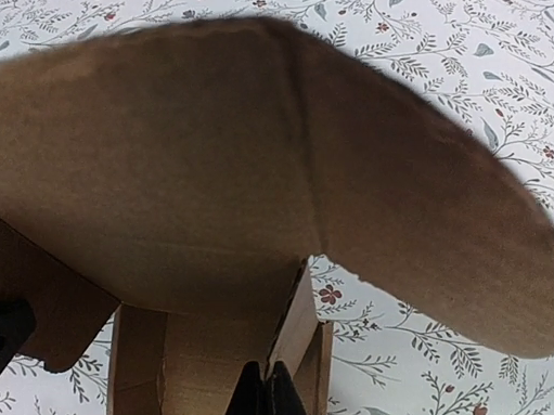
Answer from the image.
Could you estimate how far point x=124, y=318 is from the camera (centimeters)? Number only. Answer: 18.3
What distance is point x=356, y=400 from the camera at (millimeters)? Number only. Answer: 219
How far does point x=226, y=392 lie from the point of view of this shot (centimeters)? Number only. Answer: 21.9
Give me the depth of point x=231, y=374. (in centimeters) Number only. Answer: 22.2
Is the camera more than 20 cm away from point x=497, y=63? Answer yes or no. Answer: Yes.
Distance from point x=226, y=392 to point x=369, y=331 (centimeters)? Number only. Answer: 10.3
